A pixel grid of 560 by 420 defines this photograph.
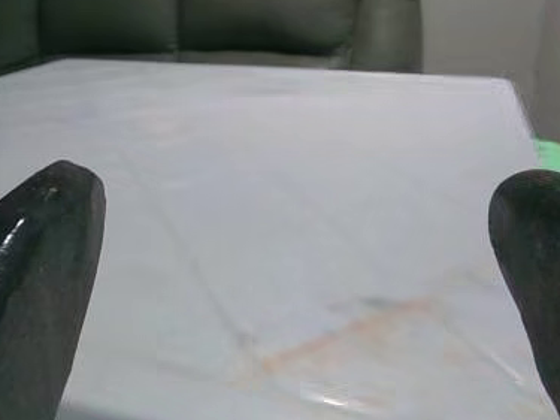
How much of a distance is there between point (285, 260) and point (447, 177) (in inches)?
8.02

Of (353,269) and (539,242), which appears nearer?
(539,242)

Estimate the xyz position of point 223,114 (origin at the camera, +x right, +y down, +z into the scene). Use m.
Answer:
(-0.072, -0.121, 0.761)

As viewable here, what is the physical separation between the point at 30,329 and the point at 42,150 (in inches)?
21.85

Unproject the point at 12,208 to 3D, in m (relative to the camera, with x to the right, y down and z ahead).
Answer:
(-0.033, 0.000, 0.075)

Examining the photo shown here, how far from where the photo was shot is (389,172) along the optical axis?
528 millimetres

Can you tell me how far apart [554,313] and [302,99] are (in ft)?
2.490

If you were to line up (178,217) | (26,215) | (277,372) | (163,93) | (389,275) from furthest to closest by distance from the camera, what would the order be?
(163,93) → (178,217) → (389,275) → (277,372) → (26,215)

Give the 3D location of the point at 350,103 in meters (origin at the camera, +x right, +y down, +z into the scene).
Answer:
(0.092, -0.142, 0.807)

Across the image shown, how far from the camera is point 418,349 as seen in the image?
0.302m

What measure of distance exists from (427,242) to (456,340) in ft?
0.346

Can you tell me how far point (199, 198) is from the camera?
475 millimetres

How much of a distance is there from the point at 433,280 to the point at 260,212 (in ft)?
0.461

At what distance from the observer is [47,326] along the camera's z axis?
0.248 feet

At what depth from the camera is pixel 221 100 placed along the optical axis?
0.818m

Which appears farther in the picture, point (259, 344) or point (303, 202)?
point (303, 202)

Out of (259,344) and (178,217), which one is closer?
(259,344)

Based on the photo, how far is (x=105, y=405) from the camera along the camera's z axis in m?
0.266

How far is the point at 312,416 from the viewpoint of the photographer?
262 mm

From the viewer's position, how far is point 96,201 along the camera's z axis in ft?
0.315

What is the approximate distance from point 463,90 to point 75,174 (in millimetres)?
821

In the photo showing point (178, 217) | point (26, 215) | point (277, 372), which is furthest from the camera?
point (178, 217)

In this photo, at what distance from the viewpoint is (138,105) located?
0.792m
